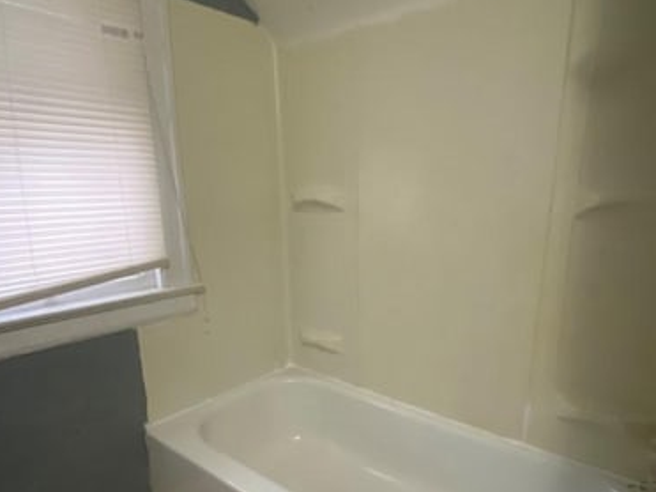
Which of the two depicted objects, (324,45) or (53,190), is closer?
(53,190)

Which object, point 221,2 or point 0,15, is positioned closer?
point 0,15

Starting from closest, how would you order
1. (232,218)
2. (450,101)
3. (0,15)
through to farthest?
(0,15), (450,101), (232,218)

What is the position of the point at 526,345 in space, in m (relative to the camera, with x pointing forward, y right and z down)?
(1.43, 0.64, 0.34)

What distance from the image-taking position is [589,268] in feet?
4.25

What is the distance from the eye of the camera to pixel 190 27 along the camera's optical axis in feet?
5.32

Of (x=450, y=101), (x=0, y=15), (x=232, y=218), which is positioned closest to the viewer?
(x=0, y=15)

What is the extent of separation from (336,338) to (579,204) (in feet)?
3.41

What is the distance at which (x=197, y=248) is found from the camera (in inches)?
65.4

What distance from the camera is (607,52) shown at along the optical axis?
1.24 metres

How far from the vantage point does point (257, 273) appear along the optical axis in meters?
1.89

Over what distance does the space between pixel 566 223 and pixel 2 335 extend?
5.38 feet

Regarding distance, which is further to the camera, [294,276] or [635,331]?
[294,276]

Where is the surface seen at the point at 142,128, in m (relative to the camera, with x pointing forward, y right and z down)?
(1.49, -0.61, -0.37)

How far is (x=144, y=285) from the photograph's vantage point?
5.01 feet

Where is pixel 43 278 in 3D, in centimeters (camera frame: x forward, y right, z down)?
(126, -83, 10)

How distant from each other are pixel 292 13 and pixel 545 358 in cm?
150

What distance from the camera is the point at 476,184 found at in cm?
148

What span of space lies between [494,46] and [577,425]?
1.18 metres

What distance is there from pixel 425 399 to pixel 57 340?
1.29 metres

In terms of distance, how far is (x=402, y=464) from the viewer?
5.49 feet

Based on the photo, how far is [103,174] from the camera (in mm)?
1405

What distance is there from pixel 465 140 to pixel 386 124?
301 mm
